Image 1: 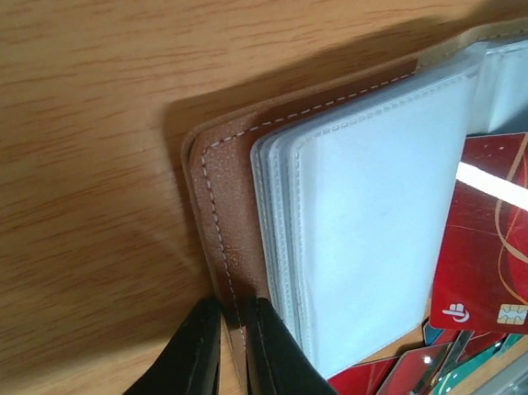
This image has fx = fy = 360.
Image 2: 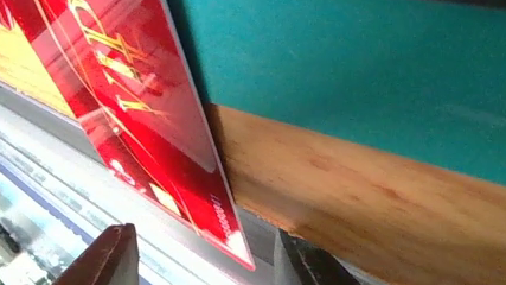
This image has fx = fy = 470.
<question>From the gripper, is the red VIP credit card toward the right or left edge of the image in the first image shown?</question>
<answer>Right</answer>
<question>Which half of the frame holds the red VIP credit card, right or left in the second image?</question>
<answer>Left</answer>
